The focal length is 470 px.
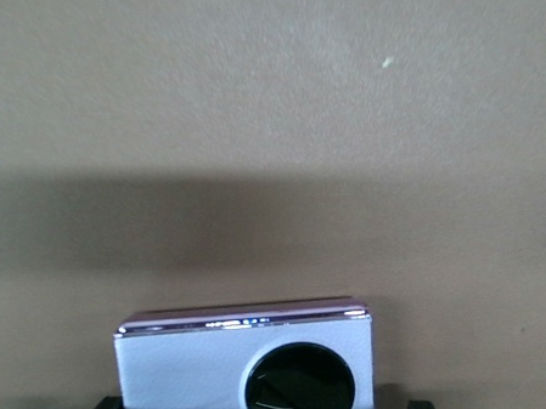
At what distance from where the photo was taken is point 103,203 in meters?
0.142

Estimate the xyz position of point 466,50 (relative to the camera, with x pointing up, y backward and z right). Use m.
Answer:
(0.046, -0.140, 0.058)

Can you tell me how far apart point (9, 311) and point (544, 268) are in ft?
0.554

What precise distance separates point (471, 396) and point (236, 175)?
10.8 centimetres

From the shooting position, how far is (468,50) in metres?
0.140

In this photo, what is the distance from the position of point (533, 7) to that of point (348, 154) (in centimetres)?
7.0

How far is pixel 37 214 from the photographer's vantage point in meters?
0.141

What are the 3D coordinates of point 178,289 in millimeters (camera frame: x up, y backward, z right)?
(-26, -146, -29)

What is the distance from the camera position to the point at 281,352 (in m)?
0.134

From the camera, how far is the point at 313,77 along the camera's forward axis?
13.9 cm

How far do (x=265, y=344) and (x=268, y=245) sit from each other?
0.030 meters

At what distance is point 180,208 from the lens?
5.62 inches

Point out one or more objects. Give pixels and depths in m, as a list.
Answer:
- phone (192, 397): 0.135 m

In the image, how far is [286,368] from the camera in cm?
13.4

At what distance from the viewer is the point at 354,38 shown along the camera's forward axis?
0.138 m
